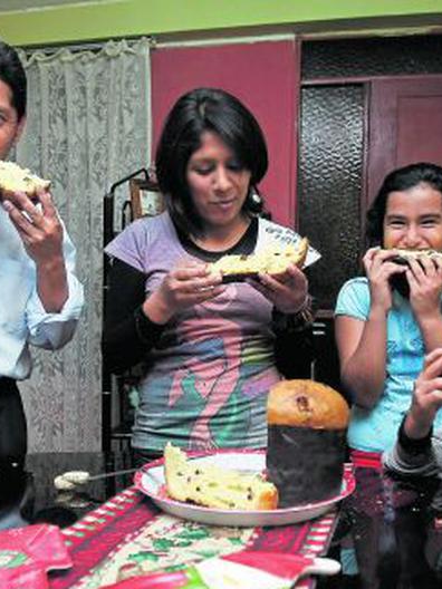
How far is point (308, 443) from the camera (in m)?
0.975
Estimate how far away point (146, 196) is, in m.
3.359
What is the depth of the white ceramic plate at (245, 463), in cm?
92.8
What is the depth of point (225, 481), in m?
0.957
